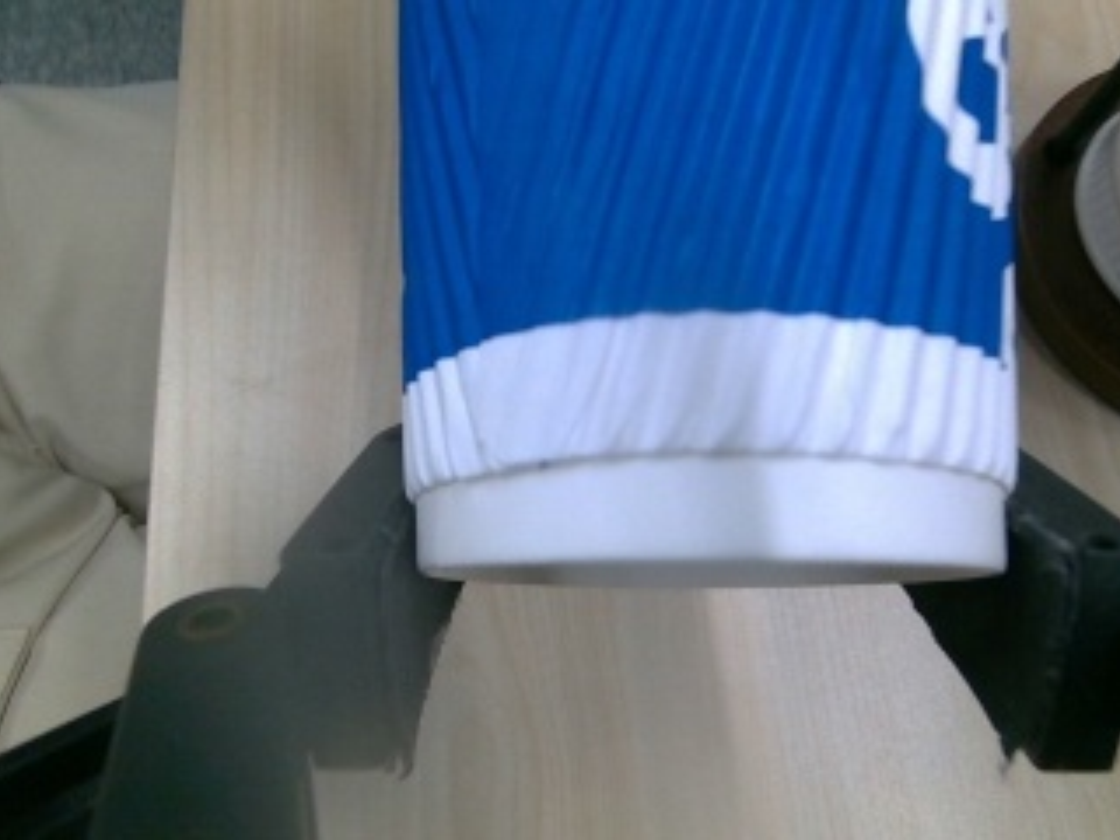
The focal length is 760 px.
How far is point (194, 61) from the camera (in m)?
0.22
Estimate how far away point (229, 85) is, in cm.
21.6
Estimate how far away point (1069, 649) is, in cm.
6.9
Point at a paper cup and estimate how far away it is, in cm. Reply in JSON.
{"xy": [708, 176], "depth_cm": 5.9}
